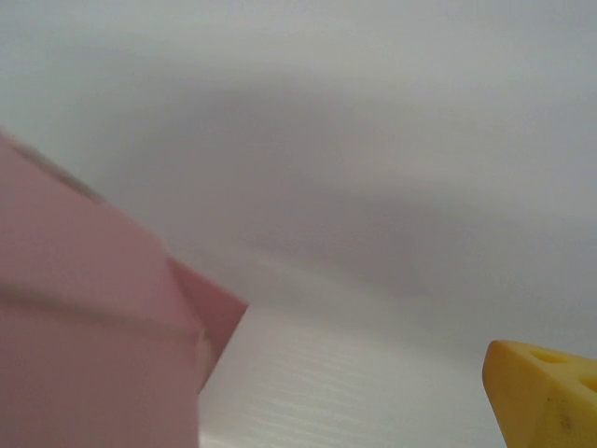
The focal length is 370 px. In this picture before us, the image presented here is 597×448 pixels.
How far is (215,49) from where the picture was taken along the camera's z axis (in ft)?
1.164

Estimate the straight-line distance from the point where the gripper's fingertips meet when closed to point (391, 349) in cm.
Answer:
14.5

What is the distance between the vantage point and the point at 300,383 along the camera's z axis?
0.221 meters

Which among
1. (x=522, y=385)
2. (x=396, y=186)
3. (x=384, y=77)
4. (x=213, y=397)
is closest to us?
(x=522, y=385)

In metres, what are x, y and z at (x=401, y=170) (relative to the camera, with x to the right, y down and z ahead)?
(0.075, -0.039, 0.270)

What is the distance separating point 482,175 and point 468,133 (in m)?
0.038

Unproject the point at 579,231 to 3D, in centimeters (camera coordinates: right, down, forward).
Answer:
(18.0, 0.6, 23.3)

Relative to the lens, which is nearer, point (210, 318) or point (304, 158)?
point (210, 318)

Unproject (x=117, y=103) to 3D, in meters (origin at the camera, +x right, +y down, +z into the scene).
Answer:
(-0.175, -0.114, 0.344)

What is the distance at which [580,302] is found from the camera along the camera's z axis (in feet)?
0.709

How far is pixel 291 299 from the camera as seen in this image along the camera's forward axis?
243 mm

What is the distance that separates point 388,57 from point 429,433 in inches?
11.32

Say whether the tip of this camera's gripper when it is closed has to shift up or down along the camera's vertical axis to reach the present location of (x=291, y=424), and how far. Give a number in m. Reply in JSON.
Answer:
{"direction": "down", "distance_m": 0.082}

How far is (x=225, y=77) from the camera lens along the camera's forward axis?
1.106 feet

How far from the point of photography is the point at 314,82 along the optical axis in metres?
0.319

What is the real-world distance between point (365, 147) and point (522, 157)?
11.3 cm

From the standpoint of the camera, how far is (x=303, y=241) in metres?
0.259

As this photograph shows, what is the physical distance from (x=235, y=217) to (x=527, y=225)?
20.3 cm

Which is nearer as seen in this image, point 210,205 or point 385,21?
point 210,205

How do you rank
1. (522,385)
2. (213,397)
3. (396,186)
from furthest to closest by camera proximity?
(396,186) → (213,397) → (522,385)

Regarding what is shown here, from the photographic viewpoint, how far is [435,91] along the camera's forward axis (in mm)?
295

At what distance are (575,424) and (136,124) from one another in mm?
353

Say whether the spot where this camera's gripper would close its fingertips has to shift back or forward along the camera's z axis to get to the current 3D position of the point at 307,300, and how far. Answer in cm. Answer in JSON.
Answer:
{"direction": "forward", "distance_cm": 14.8}

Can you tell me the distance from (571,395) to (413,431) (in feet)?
0.529

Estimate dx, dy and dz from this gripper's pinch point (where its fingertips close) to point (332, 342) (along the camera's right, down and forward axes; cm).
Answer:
(1.9, 3.9, 13.4)

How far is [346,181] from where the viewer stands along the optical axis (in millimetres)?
274

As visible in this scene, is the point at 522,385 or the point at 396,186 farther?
the point at 396,186
